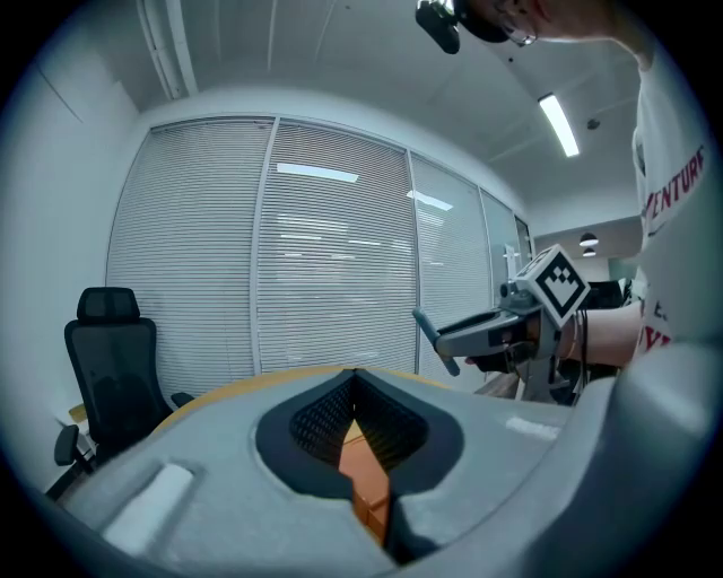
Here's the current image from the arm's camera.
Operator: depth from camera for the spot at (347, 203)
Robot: Estimated at 104.7 cm.
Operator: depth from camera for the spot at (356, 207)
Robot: Estimated at 107.0 cm.
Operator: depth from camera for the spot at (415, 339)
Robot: Estimated at 121.8 cm.
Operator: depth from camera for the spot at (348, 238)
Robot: Estimated at 104.3 cm.
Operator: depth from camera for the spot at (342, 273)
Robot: Estimated at 102.2 cm.
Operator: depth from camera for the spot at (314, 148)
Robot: Estimated at 96.8 cm.
